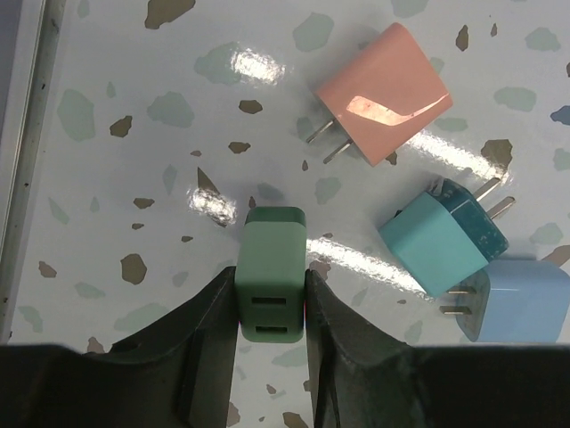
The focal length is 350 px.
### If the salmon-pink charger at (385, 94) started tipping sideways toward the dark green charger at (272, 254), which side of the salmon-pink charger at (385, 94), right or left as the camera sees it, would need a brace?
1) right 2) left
2

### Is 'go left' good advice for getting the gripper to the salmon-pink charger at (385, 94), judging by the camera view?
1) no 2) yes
1

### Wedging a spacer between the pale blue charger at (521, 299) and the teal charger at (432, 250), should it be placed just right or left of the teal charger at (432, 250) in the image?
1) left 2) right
2

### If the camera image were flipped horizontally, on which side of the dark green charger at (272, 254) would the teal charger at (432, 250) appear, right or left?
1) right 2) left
2

